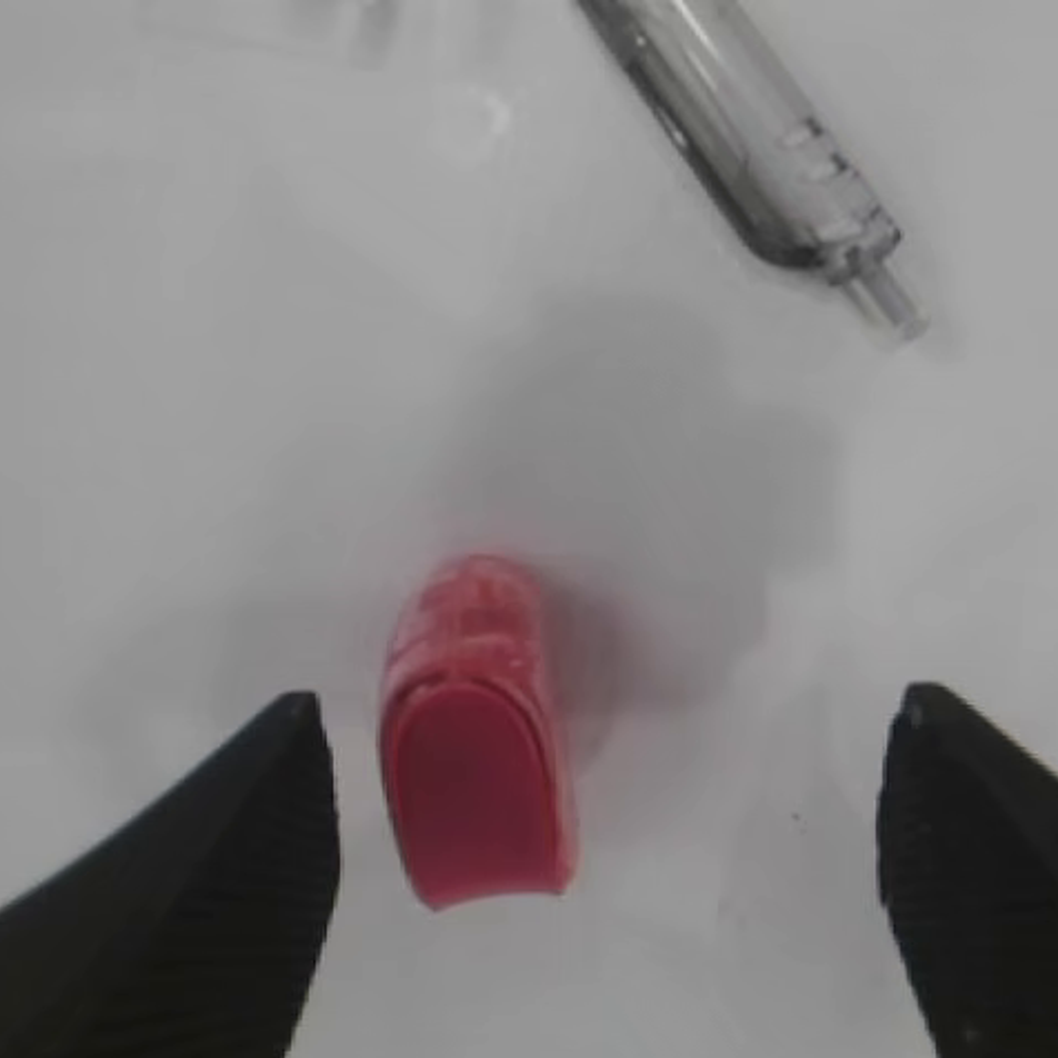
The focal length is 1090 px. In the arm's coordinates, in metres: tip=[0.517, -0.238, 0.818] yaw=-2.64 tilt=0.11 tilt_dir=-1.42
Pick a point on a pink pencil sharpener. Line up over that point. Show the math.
Pink pencil sharpener: pixel (478, 734)
Where the gripper would land: (591, 605)
Error right in the image ≈ -0.013 m
Error up in the image ≈ 0.001 m
Image right, in the arm's axes = (cos(yaw), sin(yaw)) = (cos(-2.64), sin(-2.64)) = (-0.877, -0.481)
Image up, in the arm's axes = (-sin(yaw), cos(yaw)) = (0.481, -0.877)
Move = error right × image right + error up × image up = -0.013 × (-0.877, -0.481) + 0.001 × (0.481, -0.877) = (0.012, 0.005) m
Target = tip + move = (0.517, -0.238) + (0.012, 0.005) = (0.529, -0.233) m
Distance to move = √(0.012² + 0.005²) = 0.013 m
Lined up already (within 0.02 m)? 0.013 < 0.02, so yes
